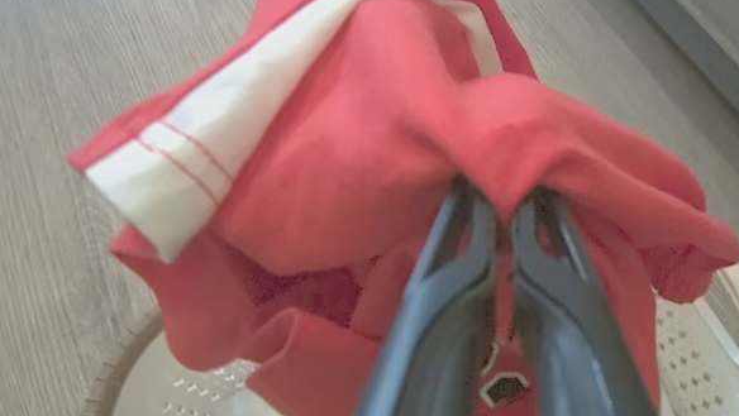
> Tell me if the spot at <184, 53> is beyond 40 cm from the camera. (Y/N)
Y
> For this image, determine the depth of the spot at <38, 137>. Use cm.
53.8
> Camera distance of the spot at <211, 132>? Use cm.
11.4
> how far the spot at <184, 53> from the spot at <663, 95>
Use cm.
40.6
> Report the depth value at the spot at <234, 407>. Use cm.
38.6
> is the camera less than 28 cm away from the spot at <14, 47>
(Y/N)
N
